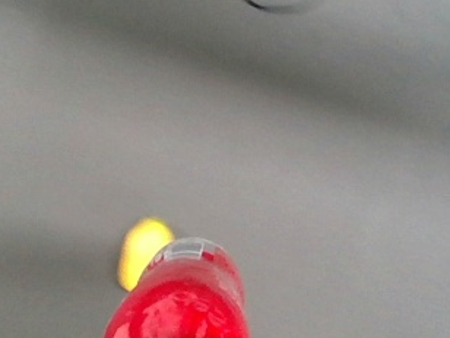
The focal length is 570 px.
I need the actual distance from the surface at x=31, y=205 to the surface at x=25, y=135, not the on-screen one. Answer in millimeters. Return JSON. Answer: {"value_mm": 80}
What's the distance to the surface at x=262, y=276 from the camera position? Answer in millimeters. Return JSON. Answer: {"value_mm": 642}
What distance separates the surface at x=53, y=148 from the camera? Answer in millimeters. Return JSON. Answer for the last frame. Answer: {"value_mm": 632}
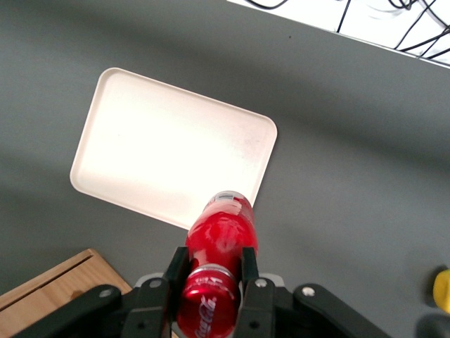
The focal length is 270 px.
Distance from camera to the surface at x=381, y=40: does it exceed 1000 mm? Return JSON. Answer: {"value": false}
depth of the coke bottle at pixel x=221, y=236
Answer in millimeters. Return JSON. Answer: {"value_mm": 161}
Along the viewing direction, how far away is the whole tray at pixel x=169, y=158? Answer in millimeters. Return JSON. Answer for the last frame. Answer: {"value_mm": 556}
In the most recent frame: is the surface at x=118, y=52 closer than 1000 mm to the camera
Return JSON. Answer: {"value": true}
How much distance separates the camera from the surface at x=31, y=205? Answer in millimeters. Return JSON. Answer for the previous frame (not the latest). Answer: {"value_mm": 633}
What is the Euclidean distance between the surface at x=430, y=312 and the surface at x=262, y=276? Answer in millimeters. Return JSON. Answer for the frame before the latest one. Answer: {"value_mm": 196}
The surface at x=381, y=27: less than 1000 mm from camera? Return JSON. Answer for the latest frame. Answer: {"value": true}
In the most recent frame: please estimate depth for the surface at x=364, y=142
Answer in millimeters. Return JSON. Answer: {"value_mm": 543}
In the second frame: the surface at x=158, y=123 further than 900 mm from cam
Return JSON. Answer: {"value": false}
